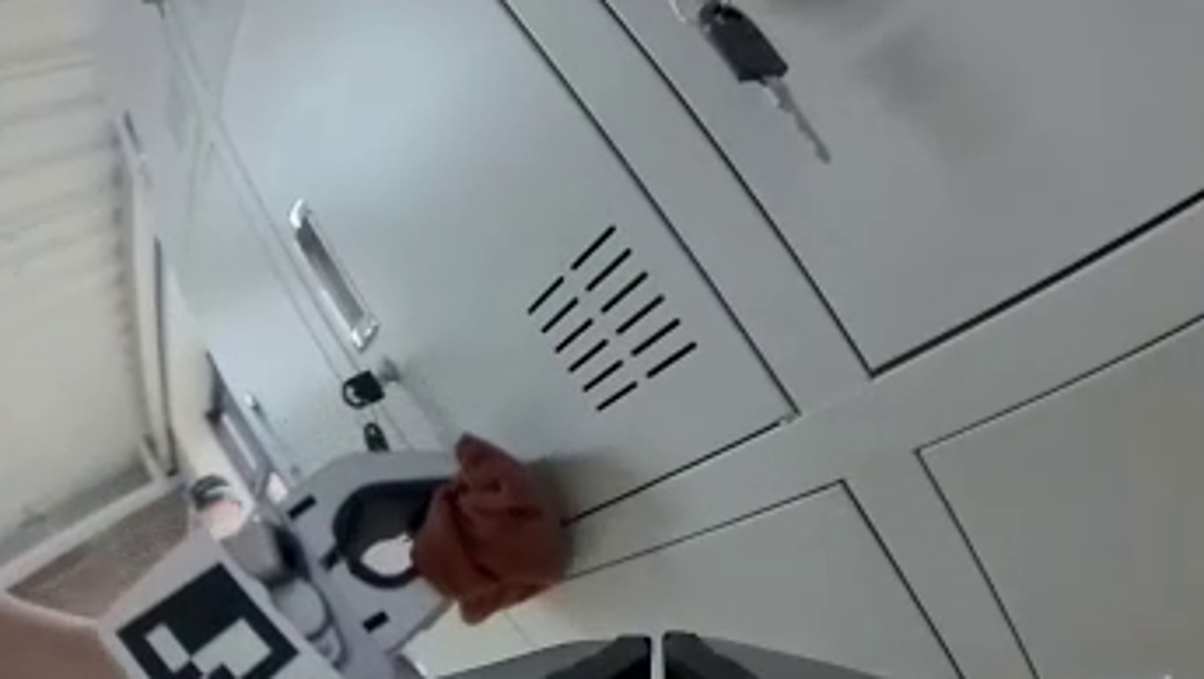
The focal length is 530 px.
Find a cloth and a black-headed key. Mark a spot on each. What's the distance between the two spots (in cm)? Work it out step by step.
Cloth: at (495, 530), depth: about 24.0 cm
Black-headed key: at (740, 47), depth: about 12.0 cm
Gap across the image: about 18.0 cm
Depth gap = 24.0 - 12.0 = 12.0 cm
Total distance = sqrt(gap across the image^2 + depth gap^2) = sqrt(18.0^2 + 12.0^2) = 21.6 cm
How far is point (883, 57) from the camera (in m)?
0.131
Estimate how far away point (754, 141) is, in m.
0.161
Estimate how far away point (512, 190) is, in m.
0.218
